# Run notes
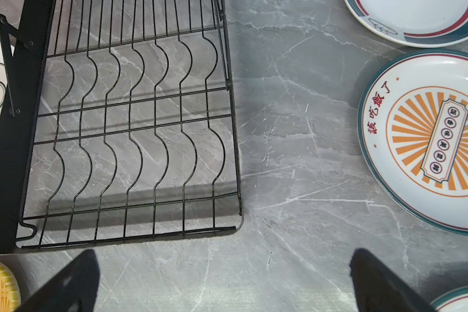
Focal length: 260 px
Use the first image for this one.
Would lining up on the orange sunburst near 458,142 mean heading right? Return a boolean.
True

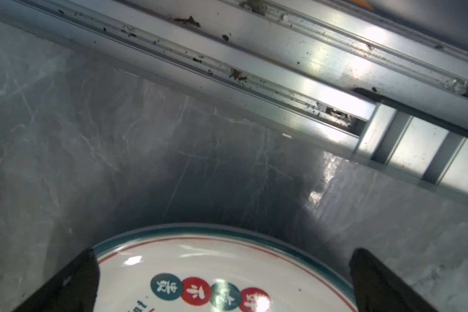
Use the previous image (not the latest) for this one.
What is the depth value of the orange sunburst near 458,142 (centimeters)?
Roughly 30.4 cm.

